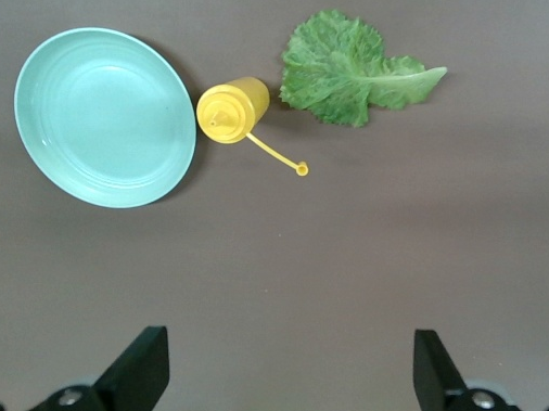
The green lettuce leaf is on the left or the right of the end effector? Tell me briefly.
I'm going with right.
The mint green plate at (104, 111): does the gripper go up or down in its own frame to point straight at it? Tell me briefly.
Shift up.
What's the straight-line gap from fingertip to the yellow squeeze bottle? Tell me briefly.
About 8.4 inches.
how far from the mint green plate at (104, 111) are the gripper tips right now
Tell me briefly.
Approximately 16.4 inches.
